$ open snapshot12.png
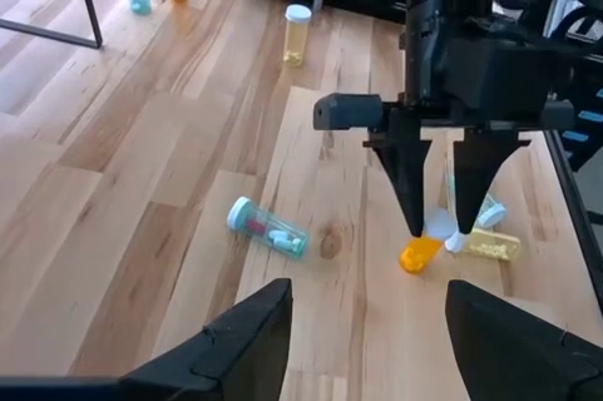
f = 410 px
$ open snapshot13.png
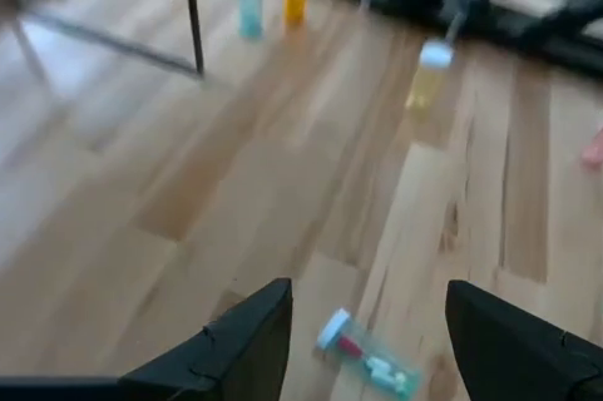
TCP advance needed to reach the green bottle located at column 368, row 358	0.11 meters
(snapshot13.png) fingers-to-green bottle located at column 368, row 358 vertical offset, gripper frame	Down by 0.11 meters
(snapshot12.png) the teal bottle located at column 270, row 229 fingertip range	0.23 meters
